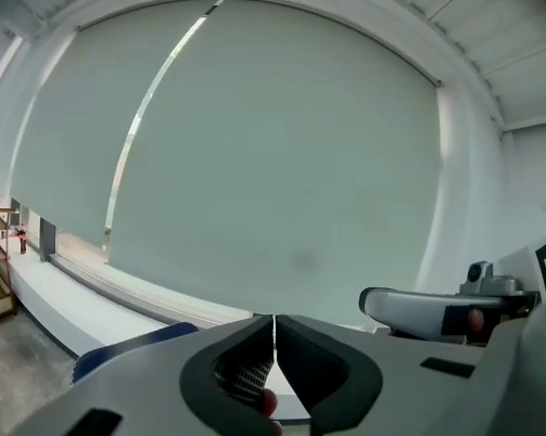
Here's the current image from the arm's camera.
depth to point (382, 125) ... 73 centimetres
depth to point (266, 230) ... 66 centimetres
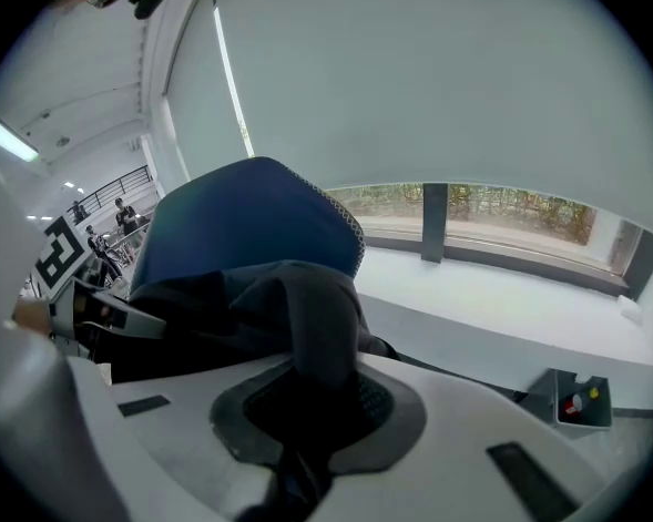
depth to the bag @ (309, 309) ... 9 centimetres
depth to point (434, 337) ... 39 centimetres
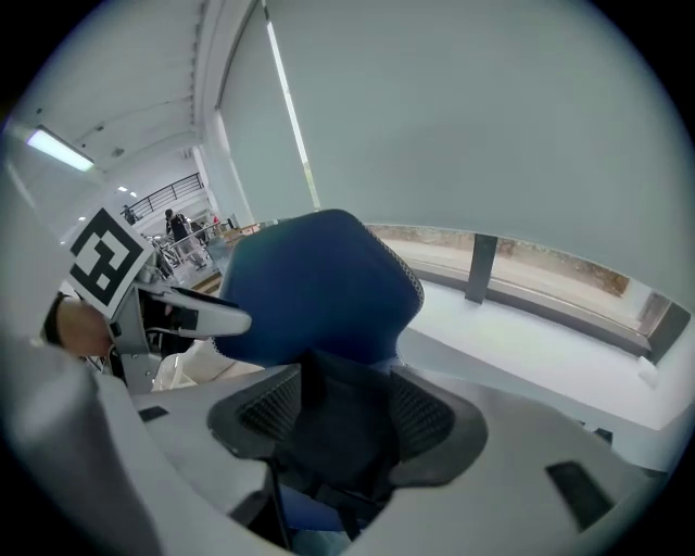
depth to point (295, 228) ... 30 centimetres
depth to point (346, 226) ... 30 centimetres
